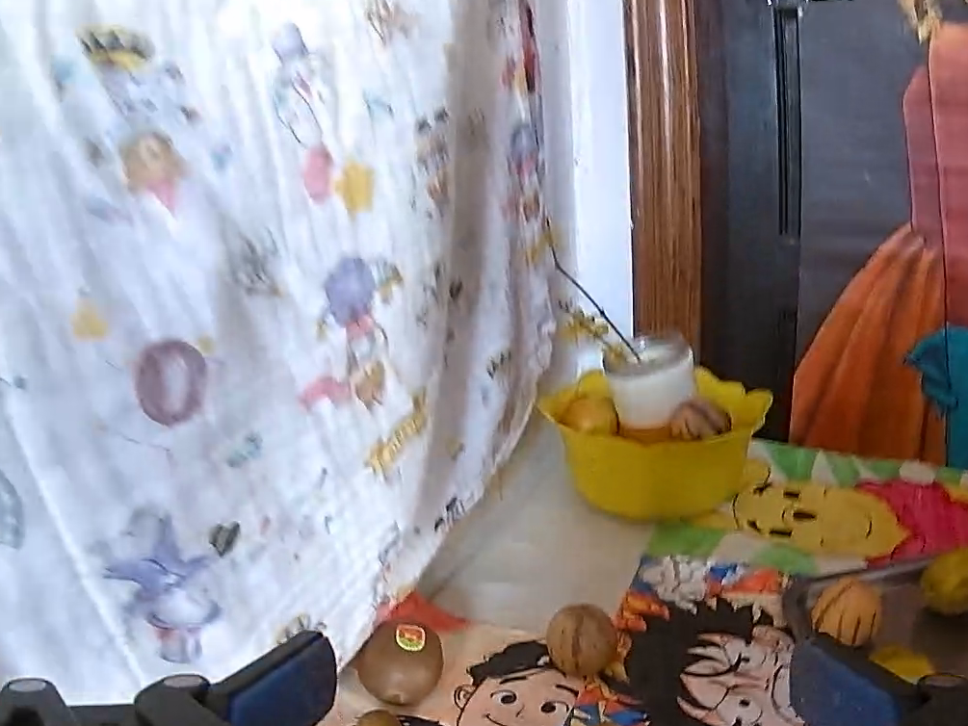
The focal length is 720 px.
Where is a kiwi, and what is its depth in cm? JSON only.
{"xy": [400, 661], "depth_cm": 42.3}
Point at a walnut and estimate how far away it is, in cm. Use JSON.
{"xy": [581, 637], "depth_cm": 45.6}
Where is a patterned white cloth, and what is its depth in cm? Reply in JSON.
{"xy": [172, 231], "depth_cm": 24.8}
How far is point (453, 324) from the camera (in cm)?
52.4
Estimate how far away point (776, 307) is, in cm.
93.6
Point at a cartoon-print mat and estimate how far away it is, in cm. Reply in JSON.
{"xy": [710, 703], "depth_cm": 43.5}
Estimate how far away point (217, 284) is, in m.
0.270
